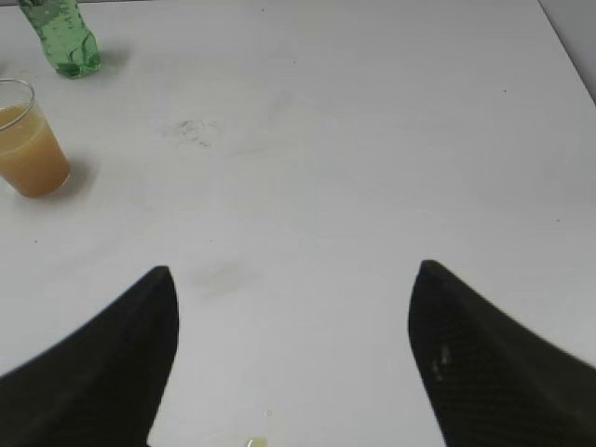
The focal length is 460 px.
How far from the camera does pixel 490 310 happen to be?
95 mm

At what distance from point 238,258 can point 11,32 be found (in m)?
0.504

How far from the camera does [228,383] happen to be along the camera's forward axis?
0.325 m

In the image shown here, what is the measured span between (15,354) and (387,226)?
0.309 meters

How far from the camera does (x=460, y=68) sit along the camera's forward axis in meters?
0.532

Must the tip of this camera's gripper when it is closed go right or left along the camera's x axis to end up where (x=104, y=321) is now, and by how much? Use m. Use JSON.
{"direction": "left", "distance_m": 0.036}

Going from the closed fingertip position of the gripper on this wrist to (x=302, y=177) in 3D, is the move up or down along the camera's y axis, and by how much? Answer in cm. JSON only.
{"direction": "up", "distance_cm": 5.3}

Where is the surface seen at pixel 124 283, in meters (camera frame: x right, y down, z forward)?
(-0.144, 0.063, 0.376)

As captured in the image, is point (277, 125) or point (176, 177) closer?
point (176, 177)

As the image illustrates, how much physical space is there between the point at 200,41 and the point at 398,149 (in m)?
0.304

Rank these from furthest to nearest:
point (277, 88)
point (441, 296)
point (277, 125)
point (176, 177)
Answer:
1. point (277, 88)
2. point (277, 125)
3. point (176, 177)
4. point (441, 296)

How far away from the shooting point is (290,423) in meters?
0.307

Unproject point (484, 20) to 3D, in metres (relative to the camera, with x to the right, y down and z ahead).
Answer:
(0.236, -0.237, 0.588)

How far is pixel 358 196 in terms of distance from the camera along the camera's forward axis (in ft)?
1.383

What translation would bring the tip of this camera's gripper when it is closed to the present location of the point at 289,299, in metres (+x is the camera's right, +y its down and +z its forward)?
(-0.007, 0.048, 0.240)

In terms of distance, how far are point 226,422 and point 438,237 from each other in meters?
0.221

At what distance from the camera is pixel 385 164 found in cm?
44.5

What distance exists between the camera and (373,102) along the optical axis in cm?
50.2

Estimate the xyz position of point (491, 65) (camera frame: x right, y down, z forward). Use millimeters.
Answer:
(221, -163, 532)

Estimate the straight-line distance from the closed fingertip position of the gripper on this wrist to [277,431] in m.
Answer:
0.222

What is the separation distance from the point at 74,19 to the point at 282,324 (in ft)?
1.382

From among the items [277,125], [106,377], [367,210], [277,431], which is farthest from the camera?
[277,125]

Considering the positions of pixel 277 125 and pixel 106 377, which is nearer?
pixel 106 377

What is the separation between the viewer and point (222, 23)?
61.4 cm

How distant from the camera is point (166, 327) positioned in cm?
10.9

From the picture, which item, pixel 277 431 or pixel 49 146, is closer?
pixel 277 431

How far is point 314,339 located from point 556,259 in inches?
8.20
